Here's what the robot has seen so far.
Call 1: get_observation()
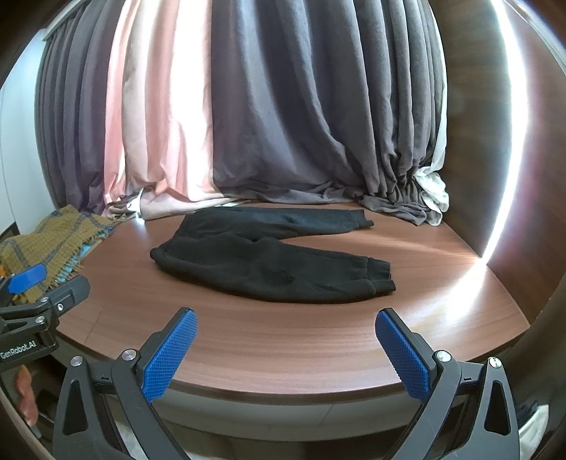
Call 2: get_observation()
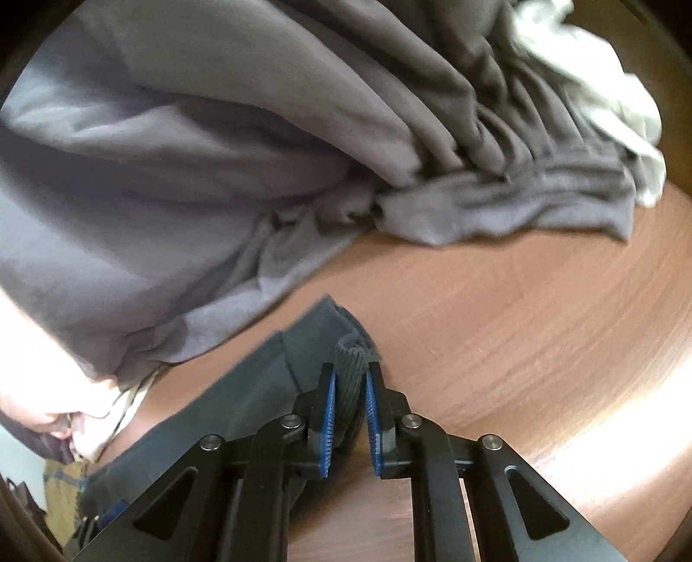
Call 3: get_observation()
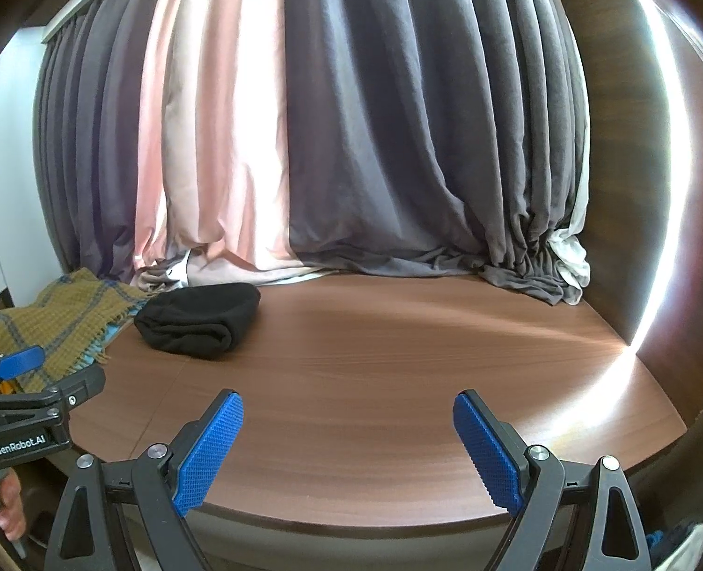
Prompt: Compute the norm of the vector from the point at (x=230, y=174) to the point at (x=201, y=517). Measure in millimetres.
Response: 648 mm

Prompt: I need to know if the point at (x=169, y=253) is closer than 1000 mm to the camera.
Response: yes

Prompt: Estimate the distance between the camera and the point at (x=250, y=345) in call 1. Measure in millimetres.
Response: 299 mm

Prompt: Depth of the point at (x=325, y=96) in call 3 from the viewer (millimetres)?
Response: 529 mm

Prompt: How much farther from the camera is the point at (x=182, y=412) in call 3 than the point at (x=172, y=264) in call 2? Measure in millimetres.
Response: 121 mm

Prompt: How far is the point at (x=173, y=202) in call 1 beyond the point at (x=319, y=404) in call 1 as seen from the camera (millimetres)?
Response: 482 mm

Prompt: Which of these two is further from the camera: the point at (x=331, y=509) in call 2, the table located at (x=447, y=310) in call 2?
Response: the table located at (x=447, y=310) in call 2

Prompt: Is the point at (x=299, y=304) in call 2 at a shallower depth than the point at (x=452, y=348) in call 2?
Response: no

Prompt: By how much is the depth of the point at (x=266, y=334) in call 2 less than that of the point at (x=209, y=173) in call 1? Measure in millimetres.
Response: 456 mm

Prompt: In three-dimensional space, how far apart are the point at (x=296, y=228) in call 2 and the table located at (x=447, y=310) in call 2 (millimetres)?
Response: 176 mm

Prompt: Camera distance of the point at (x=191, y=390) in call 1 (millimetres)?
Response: 239 mm

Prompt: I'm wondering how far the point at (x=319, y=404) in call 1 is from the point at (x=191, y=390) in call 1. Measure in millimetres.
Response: 181 mm

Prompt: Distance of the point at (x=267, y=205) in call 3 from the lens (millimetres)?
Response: 677 mm

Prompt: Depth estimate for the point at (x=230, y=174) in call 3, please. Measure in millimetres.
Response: 586 mm

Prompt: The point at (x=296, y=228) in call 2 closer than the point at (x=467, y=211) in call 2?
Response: no

